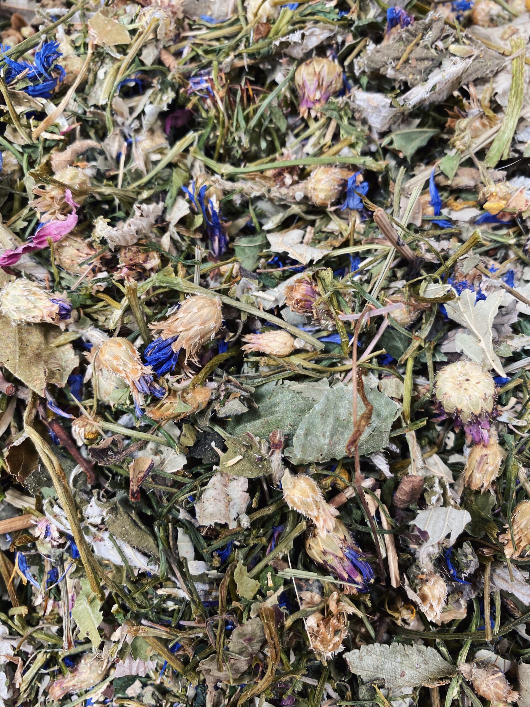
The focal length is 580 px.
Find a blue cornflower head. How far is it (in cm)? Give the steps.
Location: (208, 219)
Opposite edges: (193, 182), (223, 252)
Span in the image = sqrt((223 - 193)^2 + (252 - 182)^2) = 76 px
Actual span: about 1.9 cm
Depth = focal length * actual span / span in the image = 580 * 1.9 / 76 = 14.5 cm
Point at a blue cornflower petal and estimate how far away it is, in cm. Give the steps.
Location: (434, 195)
Opposite edges: (432, 169), (438, 216)
Span in the image = sqrt((438 - 432)^2 + (216 - 169)^2) = 47 px
Actual span: about 1.2 cm
Depth = focal length * actual span / span in the image = 580 * 1.2 / 47 = 14.8 cm
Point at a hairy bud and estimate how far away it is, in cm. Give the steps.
Location: (483, 464)
Opposite edges: (472, 489), (496, 433)
Span in the image = sqrt((496 - 472)^2 + (489 - 433)^2) = 61 px
Actual span: about 1.4 cm
Depth = focal length * actual span / span in the image = 580 * 1.4 / 61 = 13.3 cm
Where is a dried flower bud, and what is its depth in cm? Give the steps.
Location: (467, 397)
Opposite edges: (453, 363), (485, 443)
Span in the image = sqrt((485 - 453)^2 + (443 - 363)^2) = 86 px
Actual span: about 1.9 cm
Depth = focal length * actual span / span in the image = 580 * 1.9 / 86 = 12.8 cm
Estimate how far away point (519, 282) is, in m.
0.14
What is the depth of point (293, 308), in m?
0.14
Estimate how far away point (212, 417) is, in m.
0.14
